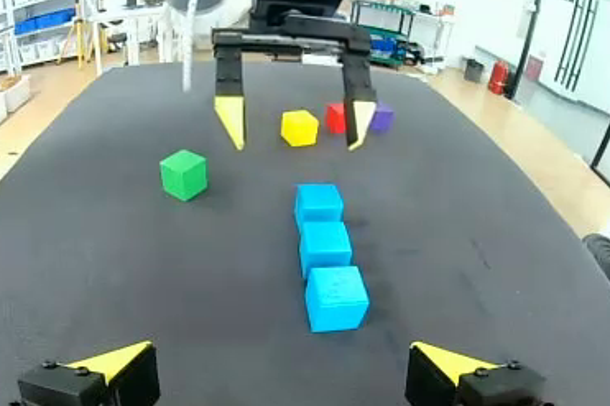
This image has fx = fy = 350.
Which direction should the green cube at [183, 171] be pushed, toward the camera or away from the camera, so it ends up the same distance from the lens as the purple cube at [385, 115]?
away from the camera

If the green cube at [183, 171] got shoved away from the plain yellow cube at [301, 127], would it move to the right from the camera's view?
no

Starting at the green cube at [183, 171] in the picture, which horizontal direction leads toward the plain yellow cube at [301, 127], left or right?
right

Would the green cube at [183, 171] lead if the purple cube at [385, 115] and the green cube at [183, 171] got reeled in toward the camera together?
yes

